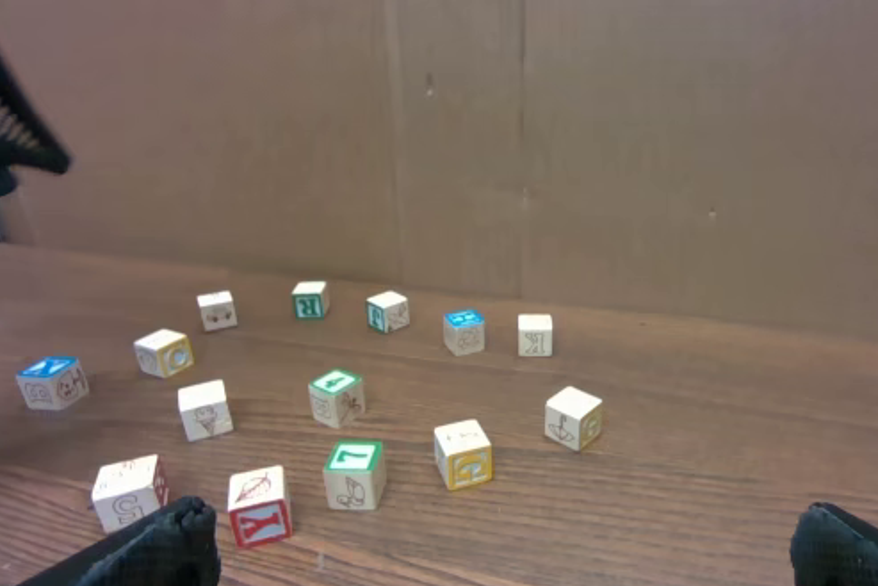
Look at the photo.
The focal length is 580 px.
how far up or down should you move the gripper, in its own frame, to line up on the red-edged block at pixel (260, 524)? Shift 0.168 meters down.
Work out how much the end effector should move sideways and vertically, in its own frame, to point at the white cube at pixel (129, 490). Shift 0.224 meters to the left and 0.155 meters down.
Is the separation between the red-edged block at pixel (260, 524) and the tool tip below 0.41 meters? yes
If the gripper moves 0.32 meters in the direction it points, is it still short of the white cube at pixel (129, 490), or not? no
